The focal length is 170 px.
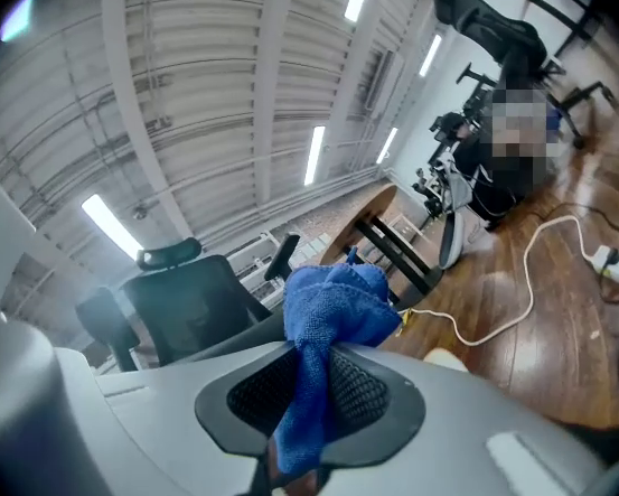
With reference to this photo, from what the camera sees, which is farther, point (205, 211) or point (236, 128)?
point (205, 211)

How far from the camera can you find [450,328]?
532mm

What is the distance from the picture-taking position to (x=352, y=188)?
494.2cm

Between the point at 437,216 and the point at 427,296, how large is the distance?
4.095 m

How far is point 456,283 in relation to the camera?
771mm

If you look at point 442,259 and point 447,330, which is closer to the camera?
point 447,330

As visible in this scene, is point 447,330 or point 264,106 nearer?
point 447,330

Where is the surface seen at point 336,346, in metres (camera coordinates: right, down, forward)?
(0.016, 0.059, 0.090)

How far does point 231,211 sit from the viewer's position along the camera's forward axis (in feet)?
10.558

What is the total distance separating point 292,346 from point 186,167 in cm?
288.0

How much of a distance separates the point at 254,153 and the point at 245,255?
5.729 feet

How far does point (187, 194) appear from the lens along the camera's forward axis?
230.1cm

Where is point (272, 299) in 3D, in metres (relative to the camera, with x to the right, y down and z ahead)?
(-0.537, 0.743, 2.341)

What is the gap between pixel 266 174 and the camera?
2.902m

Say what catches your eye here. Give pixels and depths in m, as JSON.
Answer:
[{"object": "cloth", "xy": [331, 303], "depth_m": 0.100}]

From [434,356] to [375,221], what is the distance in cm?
127.4

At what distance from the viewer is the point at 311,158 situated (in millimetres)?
2874

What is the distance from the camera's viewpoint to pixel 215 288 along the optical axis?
702mm
